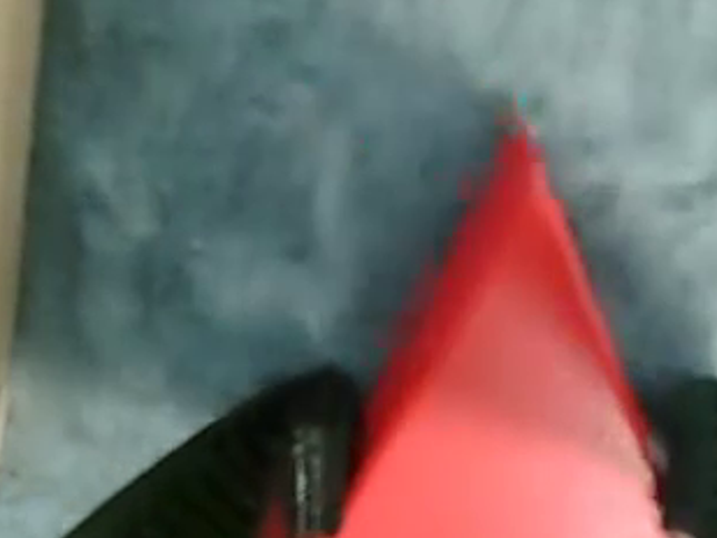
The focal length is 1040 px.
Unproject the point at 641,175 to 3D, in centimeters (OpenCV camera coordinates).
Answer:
(2.7, -0.9, 9.7)

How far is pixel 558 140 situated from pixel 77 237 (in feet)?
0.155

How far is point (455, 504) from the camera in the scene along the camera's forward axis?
11.7 centimetres

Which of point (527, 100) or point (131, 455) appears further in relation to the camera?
point (131, 455)

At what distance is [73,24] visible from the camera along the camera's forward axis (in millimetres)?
90

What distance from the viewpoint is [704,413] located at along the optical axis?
0.347 ft

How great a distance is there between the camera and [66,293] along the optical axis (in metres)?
0.108

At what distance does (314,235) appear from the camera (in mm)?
103

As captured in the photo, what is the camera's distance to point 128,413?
0.119 metres

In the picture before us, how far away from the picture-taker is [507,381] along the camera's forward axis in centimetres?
10.5

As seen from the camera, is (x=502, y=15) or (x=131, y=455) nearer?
(x=502, y=15)

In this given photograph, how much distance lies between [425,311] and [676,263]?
26mm

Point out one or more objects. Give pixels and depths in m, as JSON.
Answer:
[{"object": "red triangle", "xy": [511, 316], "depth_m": 0.100}]

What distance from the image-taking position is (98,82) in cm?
9.3

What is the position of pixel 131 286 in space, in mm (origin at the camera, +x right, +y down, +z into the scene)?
(-23, 2, 107)

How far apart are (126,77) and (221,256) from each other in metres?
0.021

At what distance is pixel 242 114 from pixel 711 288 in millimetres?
50
